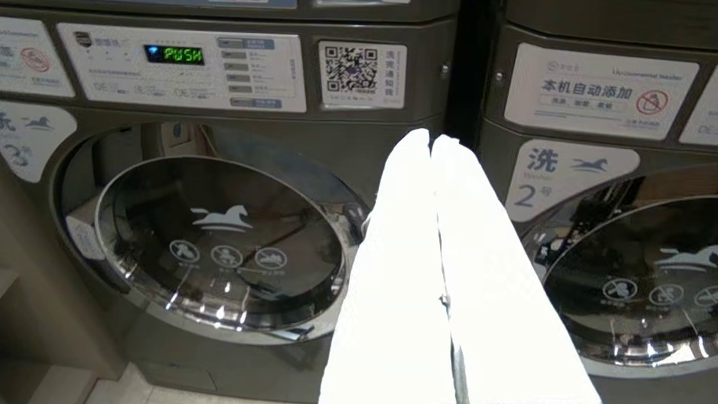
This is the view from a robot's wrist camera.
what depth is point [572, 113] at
0.590 meters.
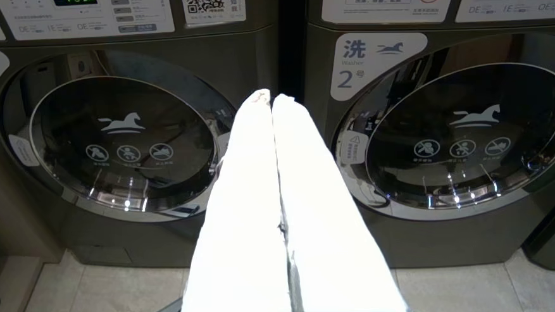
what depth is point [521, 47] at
0.734 meters.
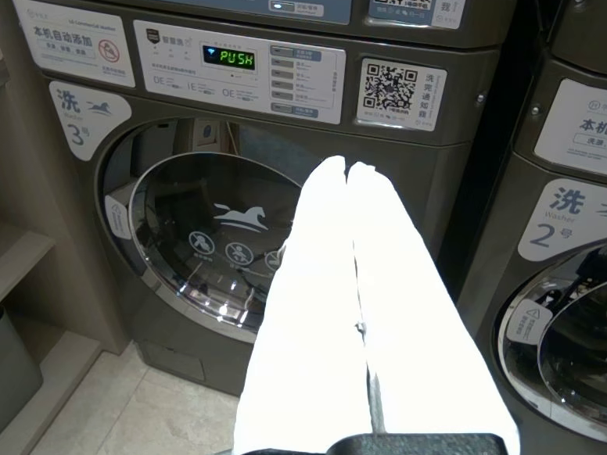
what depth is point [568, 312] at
0.787 meters.
